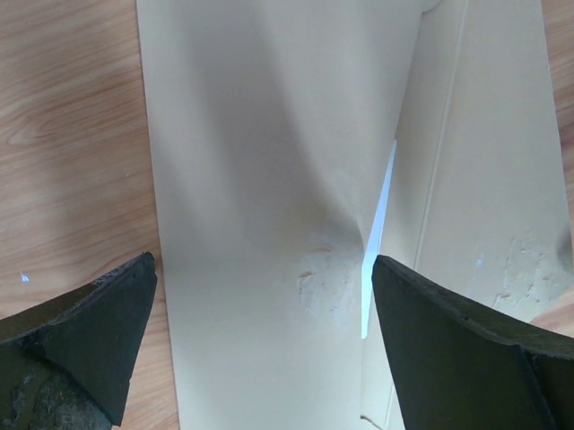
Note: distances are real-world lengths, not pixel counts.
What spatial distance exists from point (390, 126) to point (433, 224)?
49 mm

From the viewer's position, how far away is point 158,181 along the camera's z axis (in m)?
0.139

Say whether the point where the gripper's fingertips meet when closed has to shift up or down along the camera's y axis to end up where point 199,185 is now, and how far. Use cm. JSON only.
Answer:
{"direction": "up", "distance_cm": 3.0}

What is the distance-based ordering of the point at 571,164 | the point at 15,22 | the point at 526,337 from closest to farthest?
the point at 526,337
the point at 15,22
the point at 571,164

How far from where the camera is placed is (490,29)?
0.143m

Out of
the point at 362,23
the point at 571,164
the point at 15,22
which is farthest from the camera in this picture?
the point at 571,164

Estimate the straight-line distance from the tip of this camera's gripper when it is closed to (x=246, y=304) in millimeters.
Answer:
27

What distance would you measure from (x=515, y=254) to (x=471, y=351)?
0.125 meters

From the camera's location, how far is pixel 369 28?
0.439 feet

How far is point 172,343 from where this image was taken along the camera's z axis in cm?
16.6

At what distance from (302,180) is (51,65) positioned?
0.304 feet

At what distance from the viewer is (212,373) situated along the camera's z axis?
6.95 inches

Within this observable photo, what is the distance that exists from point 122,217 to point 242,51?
2.88 inches

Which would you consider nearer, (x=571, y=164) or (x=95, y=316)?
(x=95, y=316)

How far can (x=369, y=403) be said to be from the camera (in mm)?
205

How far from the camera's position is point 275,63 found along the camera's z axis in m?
0.132

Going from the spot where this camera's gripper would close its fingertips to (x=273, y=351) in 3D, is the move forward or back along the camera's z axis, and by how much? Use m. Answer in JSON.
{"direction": "forward", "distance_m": 0.030}

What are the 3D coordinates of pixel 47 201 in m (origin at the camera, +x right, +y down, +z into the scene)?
(-0.086, -0.005, 0.133)

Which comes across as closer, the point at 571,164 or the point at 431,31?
the point at 431,31

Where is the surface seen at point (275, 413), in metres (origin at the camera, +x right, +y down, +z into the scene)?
(-0.006, 0.101, 0.195)

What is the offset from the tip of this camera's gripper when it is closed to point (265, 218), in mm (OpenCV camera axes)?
(1, -18, 3)

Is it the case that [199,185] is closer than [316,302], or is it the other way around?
[199,185]

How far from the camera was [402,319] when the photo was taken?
0.388 ft

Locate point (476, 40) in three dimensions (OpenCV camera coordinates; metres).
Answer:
(0.068, -0.063, 0.143)

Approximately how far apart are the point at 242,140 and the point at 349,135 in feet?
0.131

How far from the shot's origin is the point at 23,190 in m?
0.130

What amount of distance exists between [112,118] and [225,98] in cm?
3.9
